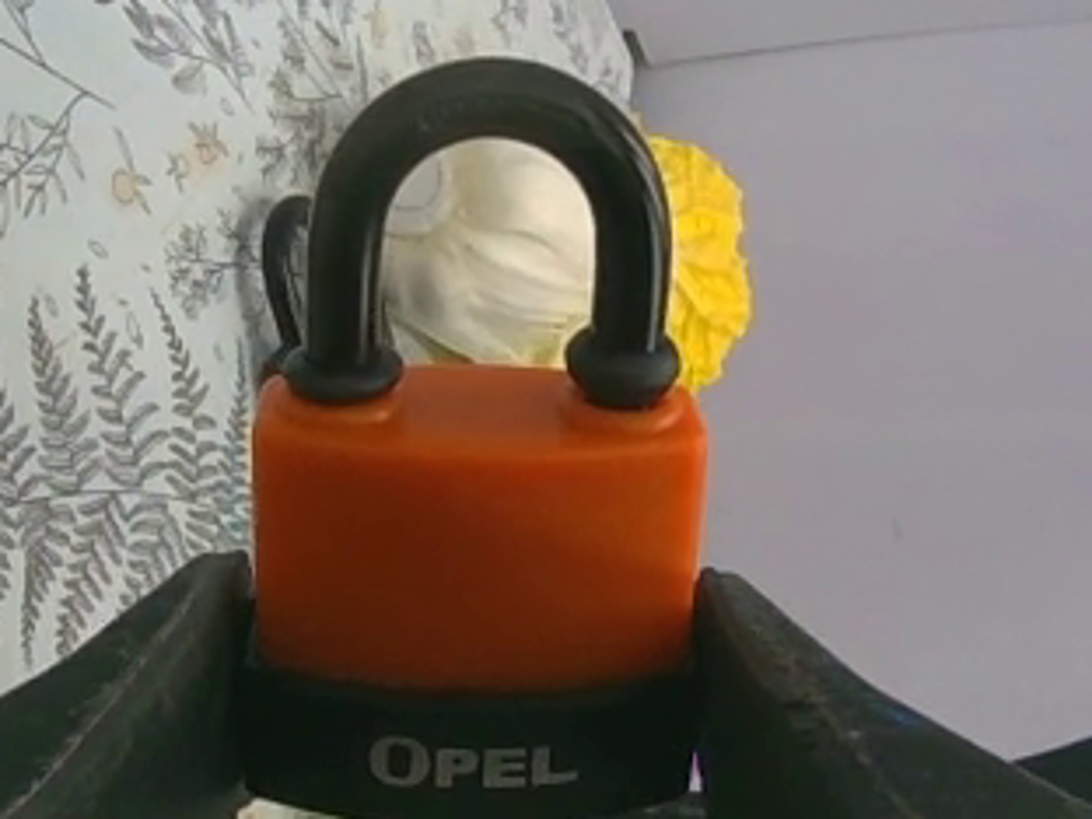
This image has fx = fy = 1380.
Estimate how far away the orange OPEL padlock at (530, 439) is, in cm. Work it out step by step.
Physical span ≈ 4.0 cm
Edge pixels: (257, 439), (705, 439)
Span in pixels = 705 − 257 = 448 px
Distance = focal length × physical span / span in pixels = 1380 × 4.0 / 448 = 12.3 cm
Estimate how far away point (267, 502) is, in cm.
12.4
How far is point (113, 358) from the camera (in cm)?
32.0
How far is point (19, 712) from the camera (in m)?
0.102
